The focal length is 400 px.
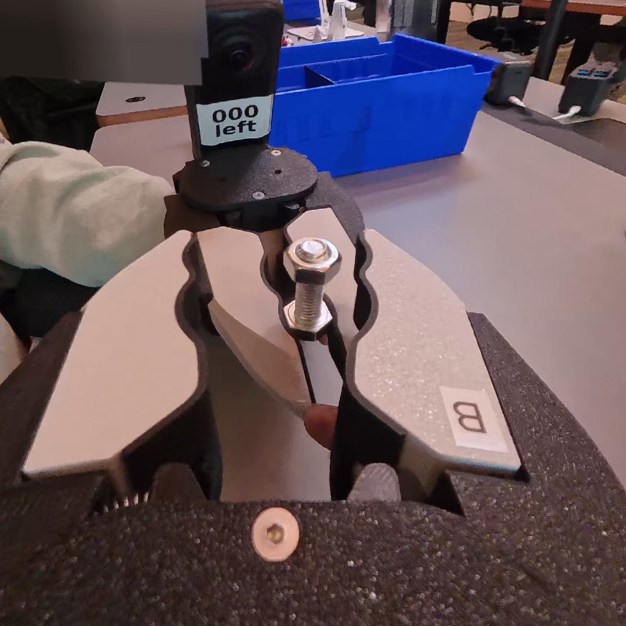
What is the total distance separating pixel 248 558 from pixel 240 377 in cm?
20.0

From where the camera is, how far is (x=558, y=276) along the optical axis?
313 millimetres

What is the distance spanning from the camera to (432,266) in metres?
0.323

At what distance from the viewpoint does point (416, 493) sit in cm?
7.3

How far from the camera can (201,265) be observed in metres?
0.163

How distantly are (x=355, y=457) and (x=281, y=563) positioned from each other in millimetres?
33

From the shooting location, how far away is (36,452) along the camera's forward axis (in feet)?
0.207

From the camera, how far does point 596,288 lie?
304 millimetres

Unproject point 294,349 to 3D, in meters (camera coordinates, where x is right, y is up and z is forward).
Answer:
(-0.007, -0.011, 0.141)

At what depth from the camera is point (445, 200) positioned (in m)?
0.395

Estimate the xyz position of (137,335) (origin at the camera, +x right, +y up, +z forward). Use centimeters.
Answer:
(-3.7, -0.4, 8.3)

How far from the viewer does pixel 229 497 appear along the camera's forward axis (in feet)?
0.660

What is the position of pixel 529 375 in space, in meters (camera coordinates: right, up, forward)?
(0.041, -0.011, 0.083)

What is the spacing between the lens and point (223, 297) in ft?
0.496

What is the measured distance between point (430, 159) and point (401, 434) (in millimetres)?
457

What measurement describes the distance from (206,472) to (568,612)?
18.1cm

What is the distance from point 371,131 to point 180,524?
41.8 centimetres
